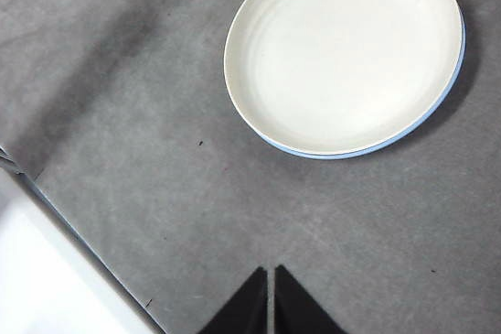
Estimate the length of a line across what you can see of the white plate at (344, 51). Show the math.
True size: about 20.4 cm
Opposite edges: (224, 60), (461, 60)
Size in the image = 461 - 224 = 237 px
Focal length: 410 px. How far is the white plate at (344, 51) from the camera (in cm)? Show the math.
Distance = focal length * true size / size in the image = 410 * 20.4 / 237 = 35.3 cm
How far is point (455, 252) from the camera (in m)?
0.299
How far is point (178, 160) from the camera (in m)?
0.416
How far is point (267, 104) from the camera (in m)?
0.387
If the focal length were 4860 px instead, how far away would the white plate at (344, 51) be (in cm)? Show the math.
Distance = focal length * true size / size in the image = 4860 * 20.4 / 237 = 418.3 cm
